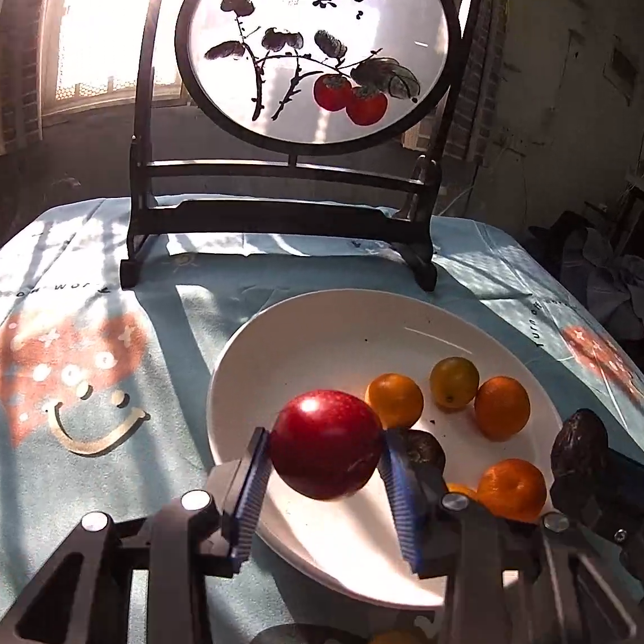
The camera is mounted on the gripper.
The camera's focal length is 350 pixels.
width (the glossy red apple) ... 1.4in
